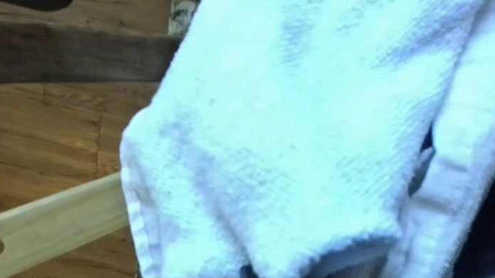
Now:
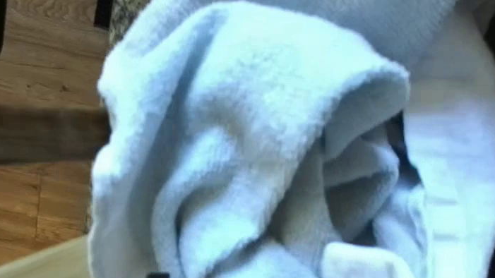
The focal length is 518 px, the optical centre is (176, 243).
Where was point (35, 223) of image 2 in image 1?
[96, 158]
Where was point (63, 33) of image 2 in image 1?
out of view
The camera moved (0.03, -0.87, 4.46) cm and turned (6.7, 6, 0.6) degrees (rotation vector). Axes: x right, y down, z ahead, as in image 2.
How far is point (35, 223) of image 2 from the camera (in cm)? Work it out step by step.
Same point in image 1: (96, 158)
Lens distortion: small
Without the rotation = (96, 158) rotated by (-6.7, -6, -0.6) degrees = (40, 219)
Shift in x = 40 - 35 = 5 px, too small to triangulate
Depth by eye ≈ 134.5 cm
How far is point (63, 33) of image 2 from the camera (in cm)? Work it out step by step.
Same point in image 1: out of view, so can't triangulate
Depth by eye ≈ 116.2 cm
